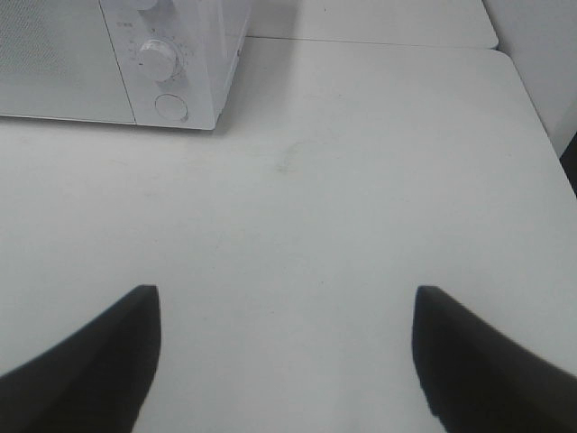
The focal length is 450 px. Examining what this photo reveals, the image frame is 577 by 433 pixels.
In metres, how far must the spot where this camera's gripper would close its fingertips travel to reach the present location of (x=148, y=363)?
0.037

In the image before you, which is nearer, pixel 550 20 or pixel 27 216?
pixel 27 216

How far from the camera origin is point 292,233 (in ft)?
1.444

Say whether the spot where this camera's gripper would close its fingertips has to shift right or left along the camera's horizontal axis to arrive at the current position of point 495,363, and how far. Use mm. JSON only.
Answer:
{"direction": "right", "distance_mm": 37}

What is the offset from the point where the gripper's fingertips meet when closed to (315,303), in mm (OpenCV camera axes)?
(23, 59, 268)

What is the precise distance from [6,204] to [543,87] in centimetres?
63.7

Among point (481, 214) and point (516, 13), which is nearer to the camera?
point (481, 214)

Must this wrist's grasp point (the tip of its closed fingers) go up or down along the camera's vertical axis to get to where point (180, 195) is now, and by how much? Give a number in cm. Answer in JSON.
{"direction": "up", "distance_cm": 3.5}

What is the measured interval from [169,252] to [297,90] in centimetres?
29.2

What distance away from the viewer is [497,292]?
0.397 metres

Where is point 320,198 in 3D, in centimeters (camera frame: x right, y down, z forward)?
(3.3, -0.1, 47.3)

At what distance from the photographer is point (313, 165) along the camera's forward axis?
0.507 m

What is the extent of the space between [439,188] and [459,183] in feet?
0.079

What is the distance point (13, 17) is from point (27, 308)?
279 millimetres

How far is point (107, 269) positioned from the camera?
411 mm

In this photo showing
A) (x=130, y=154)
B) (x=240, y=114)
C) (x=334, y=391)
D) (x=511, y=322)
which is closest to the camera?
(x=334, y=391)

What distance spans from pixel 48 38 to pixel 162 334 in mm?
316

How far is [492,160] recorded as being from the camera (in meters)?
0.514

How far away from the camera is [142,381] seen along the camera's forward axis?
106 millimetres

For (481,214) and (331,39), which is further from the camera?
(331,39)

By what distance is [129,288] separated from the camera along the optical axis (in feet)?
1.307

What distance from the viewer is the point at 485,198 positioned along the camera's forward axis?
0.474 metres

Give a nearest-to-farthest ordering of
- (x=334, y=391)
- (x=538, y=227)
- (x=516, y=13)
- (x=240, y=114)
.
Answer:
(x=334, y=391) → (x=538, y=227) → (x=240, y=114) → (x=516, y=13)

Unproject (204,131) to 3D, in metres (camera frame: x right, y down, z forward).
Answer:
(-0.103, -0.083, 0.546)

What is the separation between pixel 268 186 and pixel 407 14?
17.56 inches

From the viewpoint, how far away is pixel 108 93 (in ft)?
1.636

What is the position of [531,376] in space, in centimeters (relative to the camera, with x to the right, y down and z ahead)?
(4.1, 3.0, 7.7)
